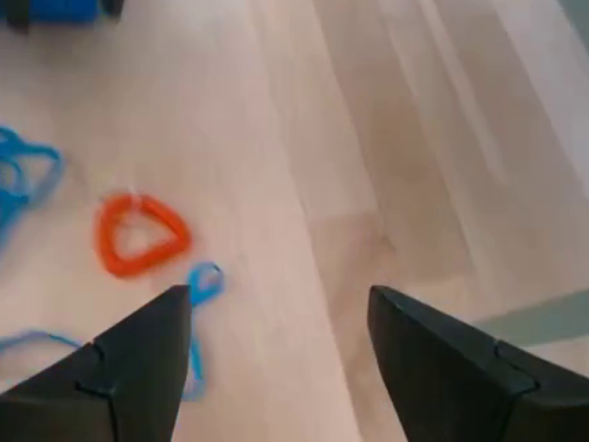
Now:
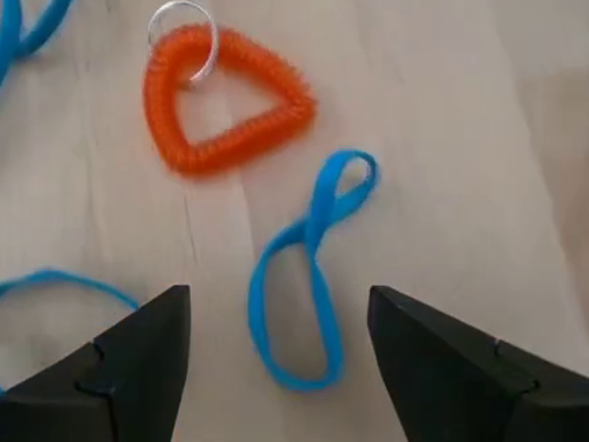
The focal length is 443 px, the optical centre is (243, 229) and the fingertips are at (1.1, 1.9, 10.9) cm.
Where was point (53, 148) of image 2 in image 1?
[41, 260]
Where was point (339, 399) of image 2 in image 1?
[204, 409]
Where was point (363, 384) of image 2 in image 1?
[218, 400]
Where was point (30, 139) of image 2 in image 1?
[27, 254]
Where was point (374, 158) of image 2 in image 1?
[220, 268]
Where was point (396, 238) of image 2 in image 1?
[234, 314]
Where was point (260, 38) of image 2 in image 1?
[164, 200]
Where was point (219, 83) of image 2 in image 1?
[139, 223]
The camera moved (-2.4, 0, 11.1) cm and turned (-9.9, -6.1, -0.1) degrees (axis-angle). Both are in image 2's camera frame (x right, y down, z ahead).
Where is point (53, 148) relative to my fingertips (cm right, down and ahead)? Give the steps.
Same point in image 1: (41, 260)
Lens distortion: small
With the camera's turn undone = (41, 260) rotated by (9.9, 6.1, 0.1) degrees = (95, 183)
Shift in x = 95 - 53 = 42 px
Pixels from centre = 95 - 243 = -148 px
Depth = (focal length * move right - pixels from centre * move ahead) / shift = (443 * (-2.4) - (-148) * 11.1) / 42 = (-1063.2 - (-1642.8)) / 42 = 579.6 / 42 = 13.8 cm
Right of the camera = (x - centre x) * depth / focal length = (53 - 243) * 13.8 / 443 = -5.9 cm
Down from the camera = (y - centre y) * depth / focal length = (148 - 229) * 13.8 / 443 = -2.5 cm
Offset = (right, down, depth) - fingertips = (-5.9, -2.5, 13.8) - (1.1, 1.9, 10.9) = (-7.0, -4.4, 2.9) cm
Would closing now pinch that exact spot? no
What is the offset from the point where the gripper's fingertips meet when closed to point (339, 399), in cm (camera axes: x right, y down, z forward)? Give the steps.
Same point in image 1: (204, 409)
Lens distortion: small
With the camera's turn undone = (204, 409) rotated by (9.9, 6.1, 0.1) degrees = (252, 324)
Shift in x = 252 - 339 = -87 px
Pixels from centre = 252 - 243 = 9 px
Depth = (focal length * move right - pixels from centre * move ahead) / shift = (443 * (-2.4) - 9 * 11.1) / (-87) = (-1063.2 - 99.9) / (-87) = -1163.1 / (-87) = 13.4 cm
Right of the camera = (x - centre x) * depth / focal length = (339 - 243) * 13.4 / 443 = 2.9 cm
Down from the camera = (y - centre y) * depth / focal length = (399 - 229) * 13.4 / 443 = 5.1 cm
Offset = (right, down, depth) - fingertips = (2.9, 5.1, 13.4) - (1.1, 1.9, 10.9) = (1.8, 3.2, 2.5) cm
Would closing now pinch that exact spot? no
